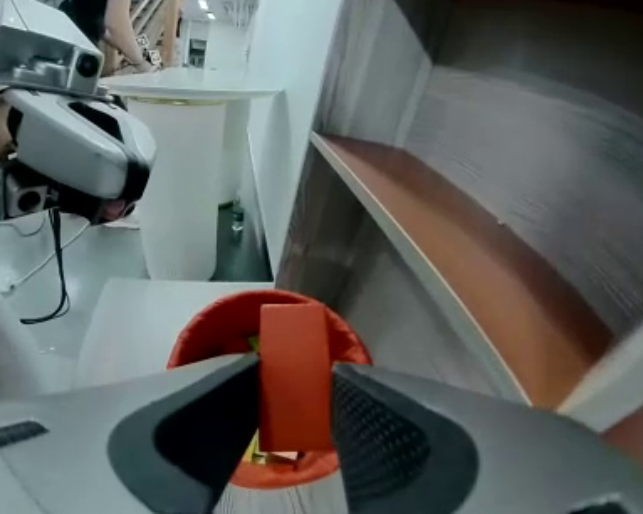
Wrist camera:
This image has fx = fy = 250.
camera-to-surface at (494, 264) distance ... 13.5 centimeters
the surface at (502, 251) or the surface at (319, 326) farther away ... The surface at (502, 251)
camera distance the surface at (247, 286) minus the surface at (415, 264) ... 37.4 centimeters
depth margin the surface at (224, 316) over the surface at (93, 93) ... 13.2 centimeters
Euclidean distance the surface at (494, 264) to the surface at (502, 251) ... 2.7 centimeters
distance from the surface at (224, 316) to the surface at (247, 286) ... 25.4 centimeters
